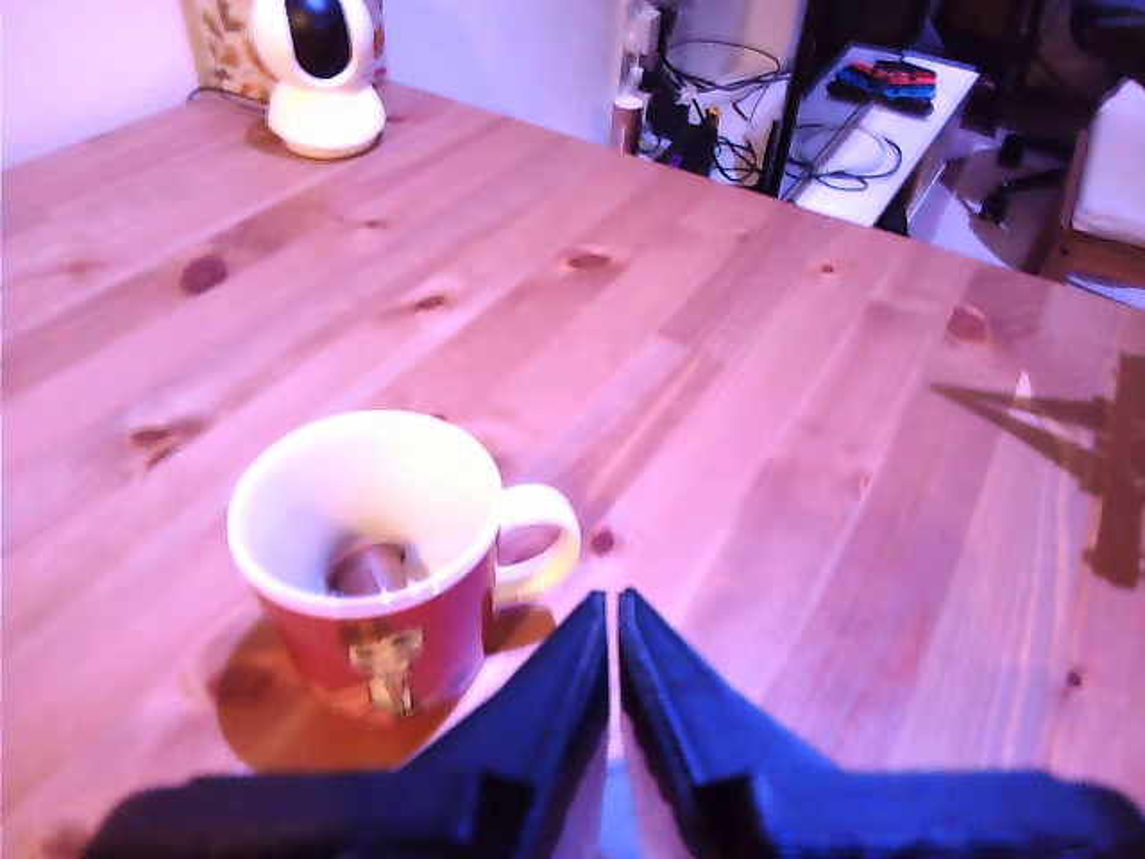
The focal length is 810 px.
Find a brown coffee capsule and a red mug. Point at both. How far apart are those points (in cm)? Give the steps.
Brown coffee capsule: at (364, 568), depth ≈ 30.2 cm
Red mug: at (403, 478), depth ≈ 29.2 cm
Difference across the image ≈ 3.8 cm
Depth difference = 30.2 - 29.2 = 1.0 cm
Distance = sqrt(difference across the image^2 + depth difference^2) = sqrt(3.8^2 + 1.0^2) = 3.9 cm
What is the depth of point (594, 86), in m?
1.23
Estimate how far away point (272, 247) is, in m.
0.51
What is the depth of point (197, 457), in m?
0.37
